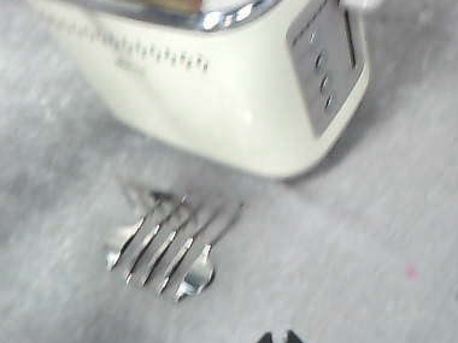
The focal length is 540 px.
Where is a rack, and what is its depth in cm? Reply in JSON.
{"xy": [164, 244], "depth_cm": 47.1}
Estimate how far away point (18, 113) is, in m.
0.600
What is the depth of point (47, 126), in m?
0.578
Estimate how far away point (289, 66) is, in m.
0.359
